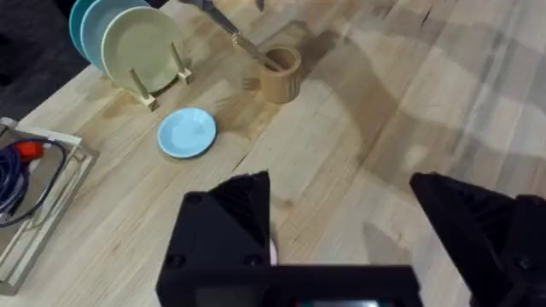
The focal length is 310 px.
[request] Tell me the width of the blue plate in the real world. (in metres) Answer in JSON.
[reply] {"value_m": 0.081}
[request] What distance separates the plate rack from the camera, in metres? Answer in JSON.
[reply] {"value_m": 0.442}
[request] How far does the camera sit from the tan cup, in metres? Answer in JSON.
[reply] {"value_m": 0.412}
